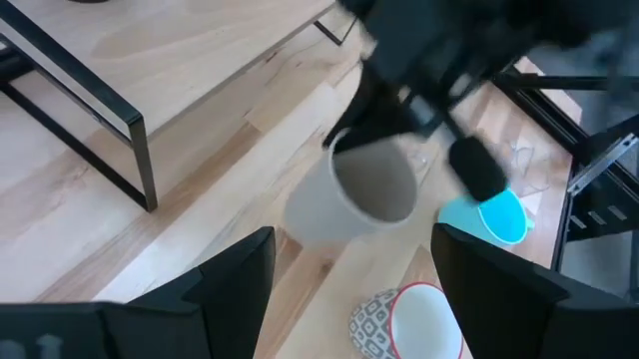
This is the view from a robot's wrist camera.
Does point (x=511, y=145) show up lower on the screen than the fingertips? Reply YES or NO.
NO
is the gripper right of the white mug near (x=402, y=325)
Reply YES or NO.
NO
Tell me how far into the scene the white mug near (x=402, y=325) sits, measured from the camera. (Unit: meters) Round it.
0.30 meters
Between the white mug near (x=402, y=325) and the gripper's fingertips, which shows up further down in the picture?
the white mug near (x=402, y=325)
